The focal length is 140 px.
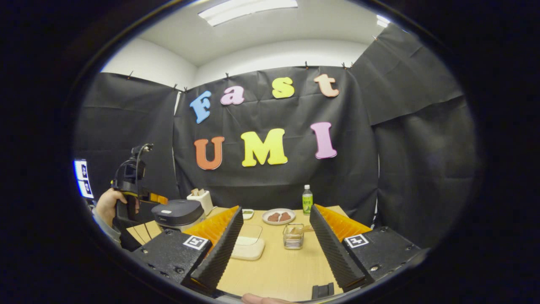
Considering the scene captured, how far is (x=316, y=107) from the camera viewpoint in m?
1.003

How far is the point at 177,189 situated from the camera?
3.418 ft

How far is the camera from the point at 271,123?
41.87 inches

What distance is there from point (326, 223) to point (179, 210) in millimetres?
549

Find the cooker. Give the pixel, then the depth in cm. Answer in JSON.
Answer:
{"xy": [178, 213], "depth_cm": 38.3}

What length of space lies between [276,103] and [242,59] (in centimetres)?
148.6

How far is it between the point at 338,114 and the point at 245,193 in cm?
101.0

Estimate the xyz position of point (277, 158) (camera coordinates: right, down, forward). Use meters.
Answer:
(0.056, 0.030, 1.020)

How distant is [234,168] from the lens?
1.047 meters

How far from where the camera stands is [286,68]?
1.087 m

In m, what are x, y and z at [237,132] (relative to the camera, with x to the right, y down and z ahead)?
(-0.267, -0.209, 1.087)

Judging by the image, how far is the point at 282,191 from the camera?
0.982 meters

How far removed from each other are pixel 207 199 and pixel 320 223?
93.1 centimetres

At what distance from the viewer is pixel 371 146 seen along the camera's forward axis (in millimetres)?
872

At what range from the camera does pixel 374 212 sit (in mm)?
828

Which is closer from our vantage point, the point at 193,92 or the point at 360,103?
the point at 360,103

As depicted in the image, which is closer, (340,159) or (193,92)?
(340,159)
